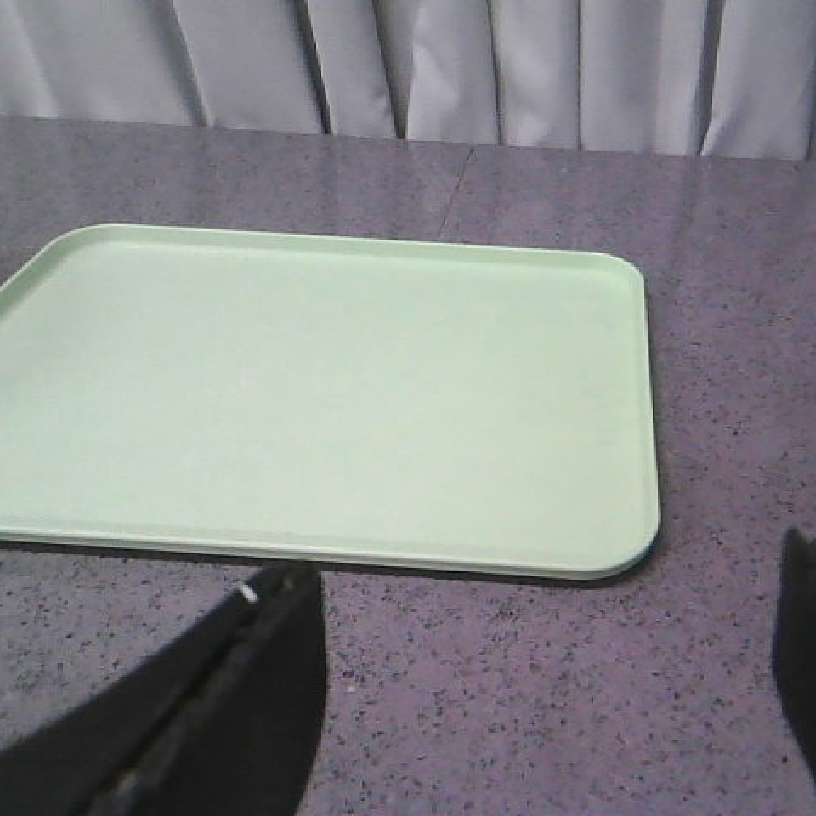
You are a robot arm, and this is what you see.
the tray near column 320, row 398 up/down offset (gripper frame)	down: 8.4 centimeters
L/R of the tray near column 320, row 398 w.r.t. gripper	left
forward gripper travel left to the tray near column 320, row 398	29.8 centimeters
